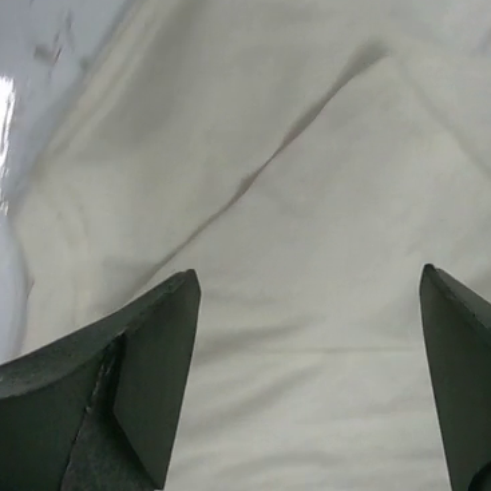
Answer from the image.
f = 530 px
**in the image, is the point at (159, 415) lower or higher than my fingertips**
lower

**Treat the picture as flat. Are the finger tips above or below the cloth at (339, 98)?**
below

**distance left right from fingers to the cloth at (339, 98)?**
right by 17 millimeters

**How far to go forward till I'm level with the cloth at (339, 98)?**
154 millimeters

